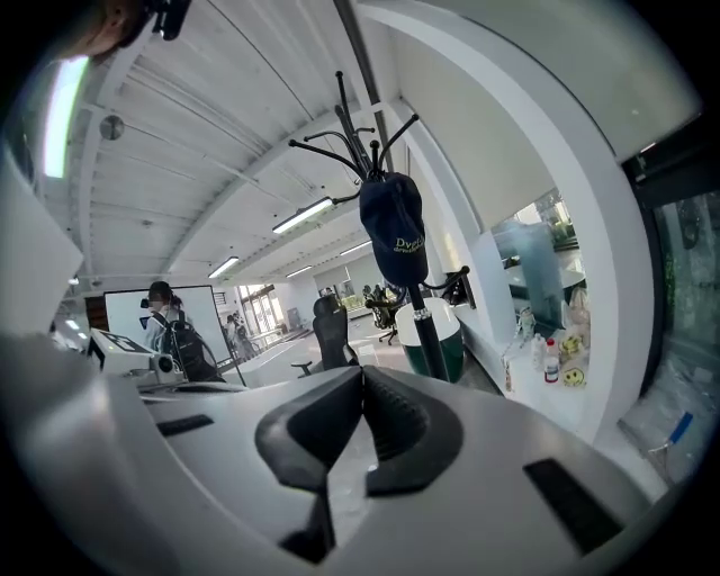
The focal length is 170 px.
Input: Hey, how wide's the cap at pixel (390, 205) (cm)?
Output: About 12.1 centimetres.
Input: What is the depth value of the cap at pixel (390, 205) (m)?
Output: About 0.307 metres.
